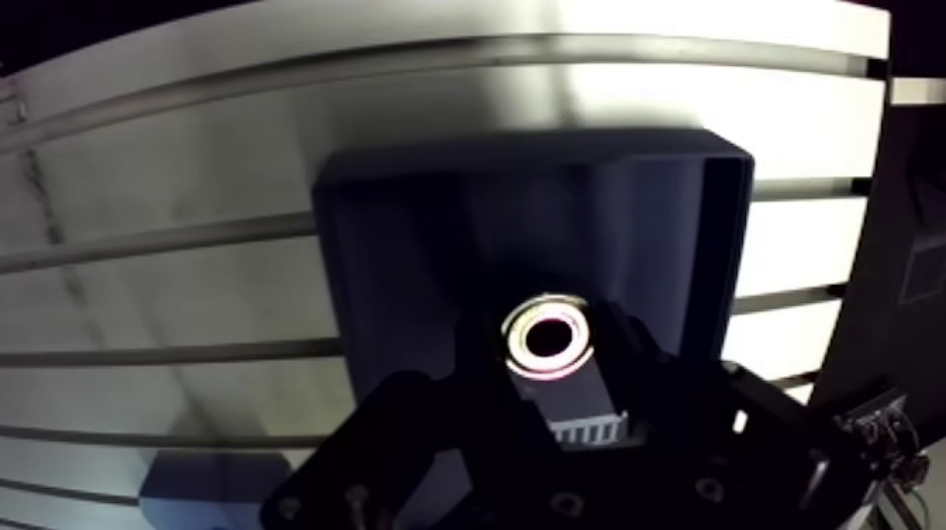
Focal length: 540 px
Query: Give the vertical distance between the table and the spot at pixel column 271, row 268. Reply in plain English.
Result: It's 0.0 centimetres up.
